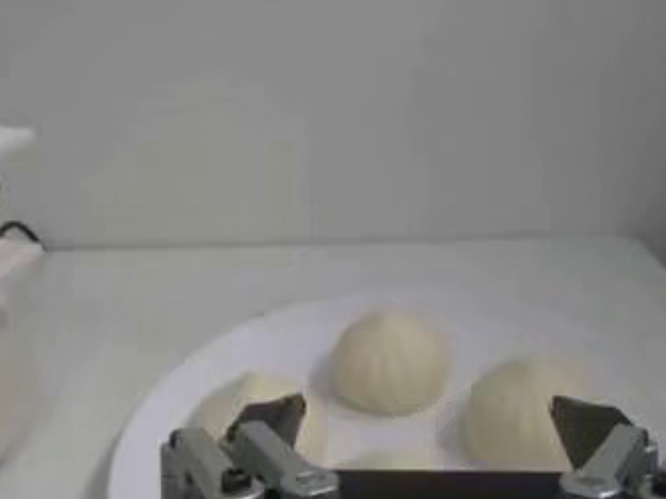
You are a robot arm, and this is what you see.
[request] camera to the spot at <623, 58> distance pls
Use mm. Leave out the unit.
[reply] 607
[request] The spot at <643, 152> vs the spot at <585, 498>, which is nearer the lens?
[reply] spot at <585, 498>
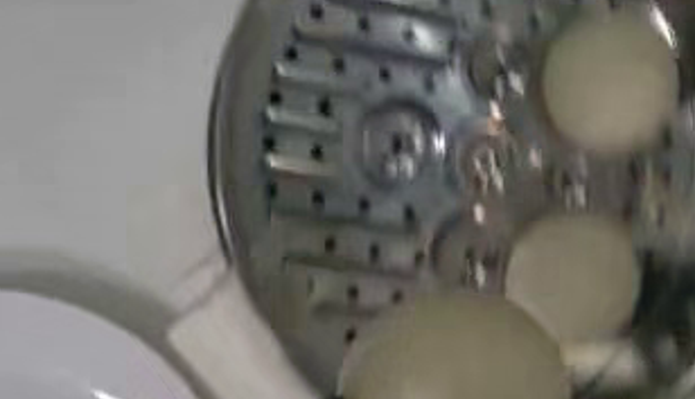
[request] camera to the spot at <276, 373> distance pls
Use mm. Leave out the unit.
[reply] 324
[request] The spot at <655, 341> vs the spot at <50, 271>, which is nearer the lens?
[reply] spot at <655, 341>
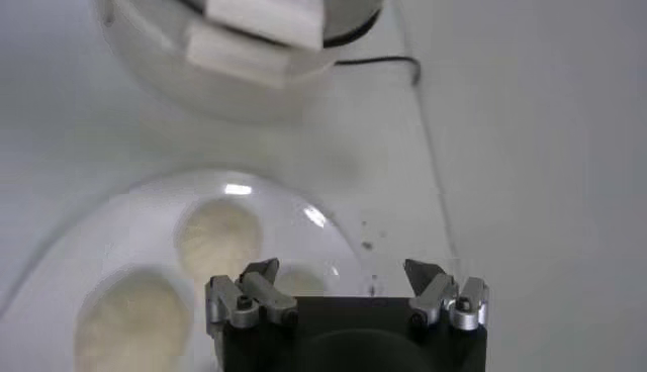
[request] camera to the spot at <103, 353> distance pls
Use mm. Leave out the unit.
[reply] 273
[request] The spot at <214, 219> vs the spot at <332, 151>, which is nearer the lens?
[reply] spot at <214, 219>
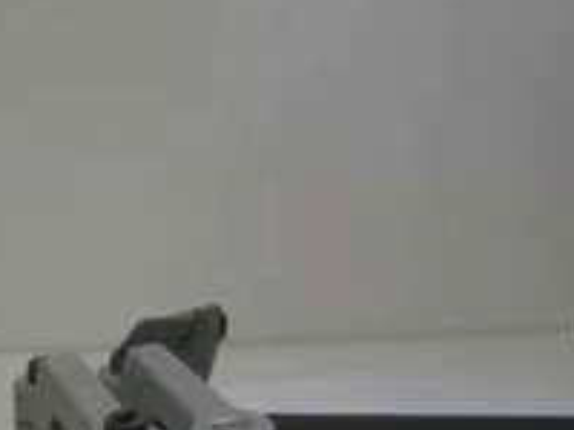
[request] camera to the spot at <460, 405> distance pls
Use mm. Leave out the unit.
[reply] 568
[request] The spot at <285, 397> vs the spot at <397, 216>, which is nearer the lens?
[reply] spot at <285, 397>
